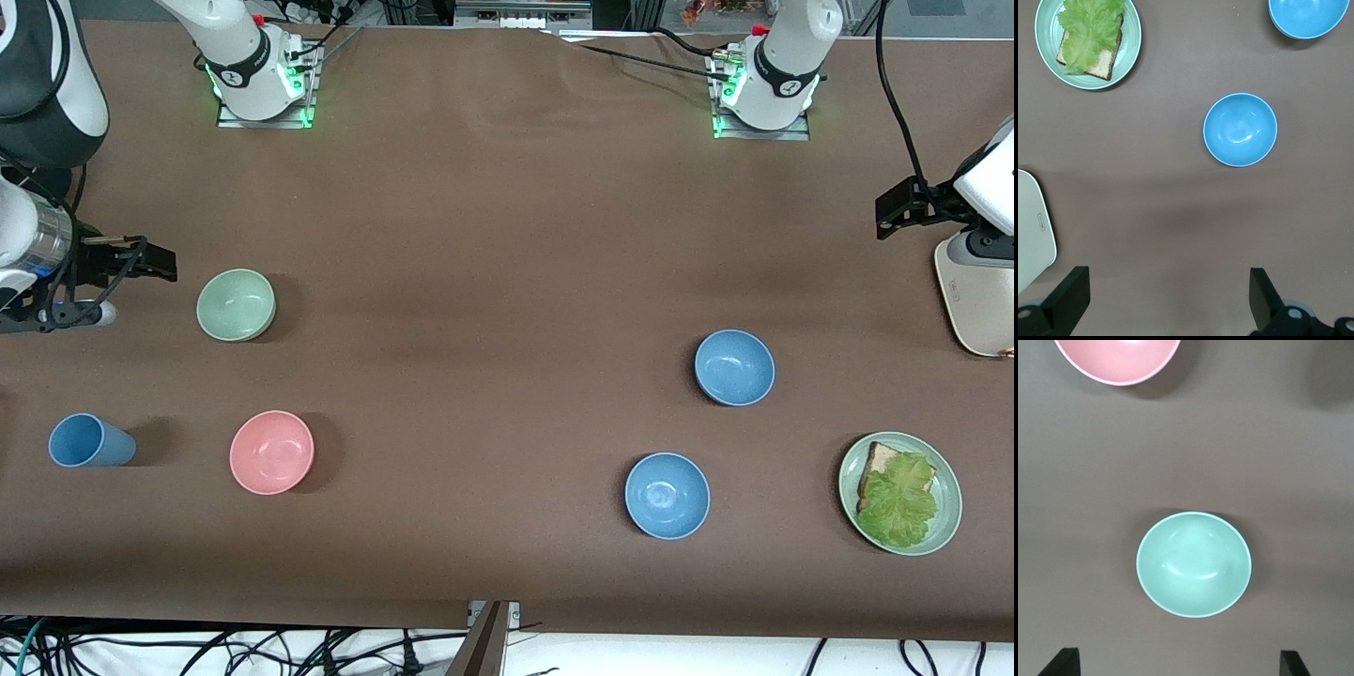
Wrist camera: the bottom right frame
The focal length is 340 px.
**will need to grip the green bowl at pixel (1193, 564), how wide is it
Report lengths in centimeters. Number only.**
14

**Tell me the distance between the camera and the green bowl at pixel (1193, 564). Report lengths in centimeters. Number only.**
45

